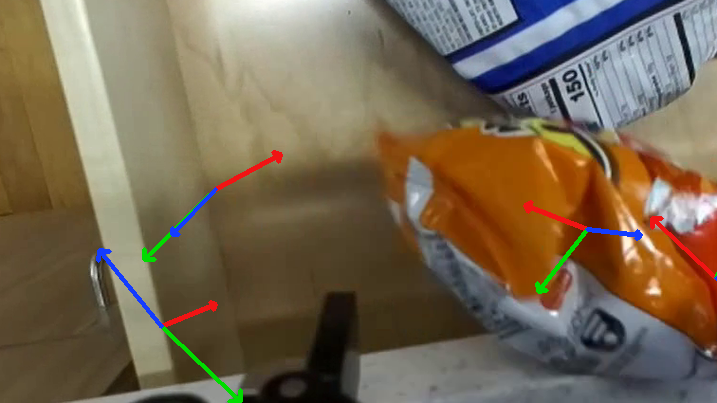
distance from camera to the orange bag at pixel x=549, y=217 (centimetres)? 15.3 centimeters from the camera.
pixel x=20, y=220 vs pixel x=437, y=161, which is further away Pixel x=20, y=220 is the more distant one.
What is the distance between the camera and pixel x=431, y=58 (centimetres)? Around 30.2 centimeters.
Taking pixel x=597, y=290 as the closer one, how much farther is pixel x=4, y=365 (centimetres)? Something like 19.9 centimeters.
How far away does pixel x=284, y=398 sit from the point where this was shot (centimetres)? 10.9 centimeters, roughly.
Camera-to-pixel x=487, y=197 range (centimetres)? The camera is 15.5 centimeters from pixel x=487, y=197.
